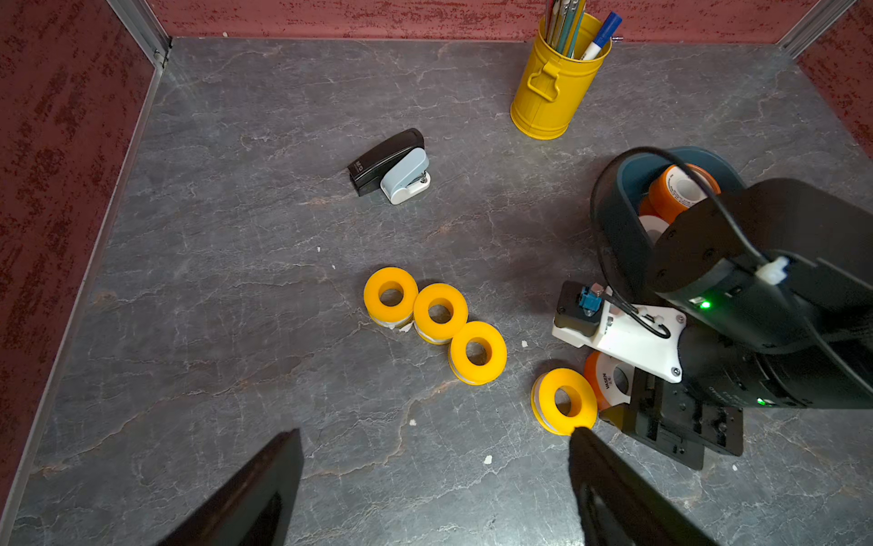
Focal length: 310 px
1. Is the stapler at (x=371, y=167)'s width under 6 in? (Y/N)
Y.
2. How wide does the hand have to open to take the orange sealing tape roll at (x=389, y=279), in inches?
2.1
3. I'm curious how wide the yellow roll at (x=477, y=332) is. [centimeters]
5.9
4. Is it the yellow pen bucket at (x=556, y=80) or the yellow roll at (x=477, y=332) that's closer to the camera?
yellow roll
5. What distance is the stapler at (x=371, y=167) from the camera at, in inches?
14.6
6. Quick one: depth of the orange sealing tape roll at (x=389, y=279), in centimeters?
33.2
